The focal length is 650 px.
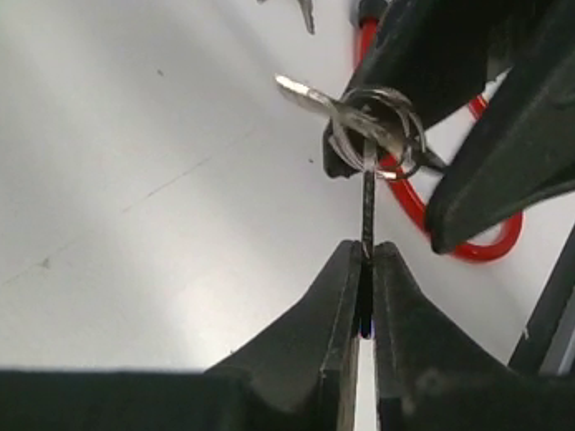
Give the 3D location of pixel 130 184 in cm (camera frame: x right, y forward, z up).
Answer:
(-7.7, 33.5, 1.6)

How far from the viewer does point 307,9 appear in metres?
0.467

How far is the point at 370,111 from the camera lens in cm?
13.0

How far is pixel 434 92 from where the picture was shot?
0.144m

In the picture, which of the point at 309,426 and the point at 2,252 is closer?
the point at 309,426

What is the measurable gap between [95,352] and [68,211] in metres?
0.065

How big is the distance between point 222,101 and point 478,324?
23.8 centimetres

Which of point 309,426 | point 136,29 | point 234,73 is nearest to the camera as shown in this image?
point 309,426

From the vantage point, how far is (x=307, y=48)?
17.92 inches

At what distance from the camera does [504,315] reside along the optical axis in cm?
47.8

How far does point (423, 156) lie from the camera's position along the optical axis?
0.428ft

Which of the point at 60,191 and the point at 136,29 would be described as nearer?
the point at 60,191

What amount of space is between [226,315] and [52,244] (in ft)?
0.294

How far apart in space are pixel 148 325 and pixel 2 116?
116 mm

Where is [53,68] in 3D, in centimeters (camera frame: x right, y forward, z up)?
(-11.5, 33.4, 7.3)

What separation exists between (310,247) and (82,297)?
13.7 centimetres

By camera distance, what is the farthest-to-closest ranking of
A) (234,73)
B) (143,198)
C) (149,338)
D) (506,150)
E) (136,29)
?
(234,73) → (136,29) → (143,198) → (149,338) → (506,150)

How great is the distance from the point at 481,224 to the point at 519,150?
17 millimetres

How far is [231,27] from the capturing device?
41.8 cm

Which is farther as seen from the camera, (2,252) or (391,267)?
(2,252)

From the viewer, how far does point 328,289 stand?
0.113 m

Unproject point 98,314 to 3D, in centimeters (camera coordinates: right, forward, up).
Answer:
(-8.2, 30.2, -4.3)

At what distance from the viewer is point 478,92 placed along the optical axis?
0.156 meters
